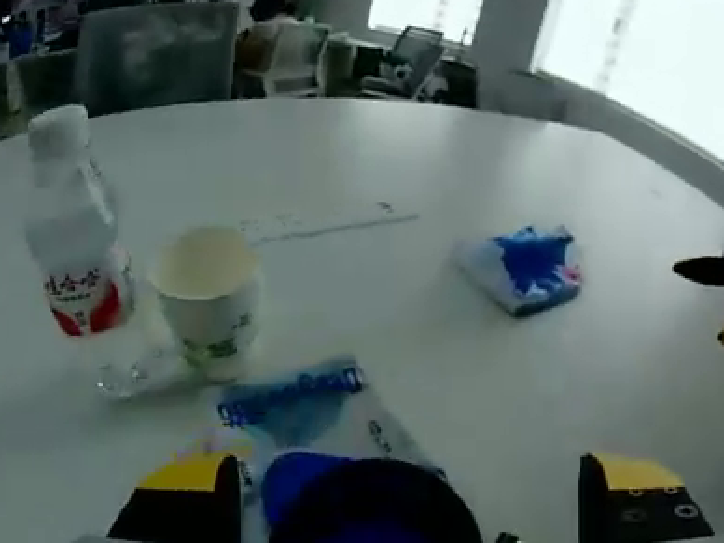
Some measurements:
sensor-to-white power strip at (325, 222) distance - 42.4 centimeters
3D dist the paper cup at (208, 297) to the white table at (409, 202) - 32.4 centimeters
the paper cup at (208, 297) distance from lens - 20.6 centimeters
distance the white power strip at (325, 222) to the blue tissue pack at (523, 267) - 21.2 centimeters
depth reading for the blue tissue pack at (523, 267) - 37.3 centimeters
